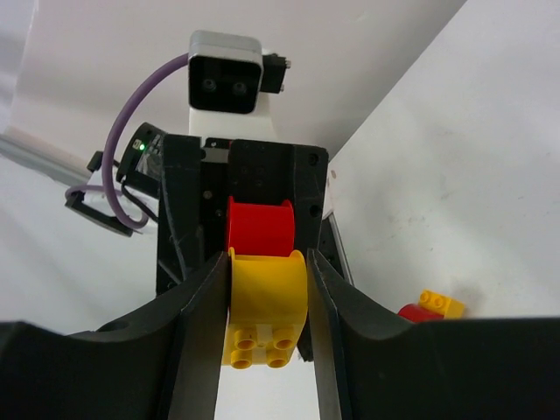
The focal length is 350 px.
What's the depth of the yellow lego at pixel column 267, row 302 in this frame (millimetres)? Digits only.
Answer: 138
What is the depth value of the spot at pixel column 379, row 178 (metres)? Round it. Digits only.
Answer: 0.52
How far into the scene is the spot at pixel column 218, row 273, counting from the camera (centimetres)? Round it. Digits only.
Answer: 11
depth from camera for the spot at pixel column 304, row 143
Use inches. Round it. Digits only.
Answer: 29
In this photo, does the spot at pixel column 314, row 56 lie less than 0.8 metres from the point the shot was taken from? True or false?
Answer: True
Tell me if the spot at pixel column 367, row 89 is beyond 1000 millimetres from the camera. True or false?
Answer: False
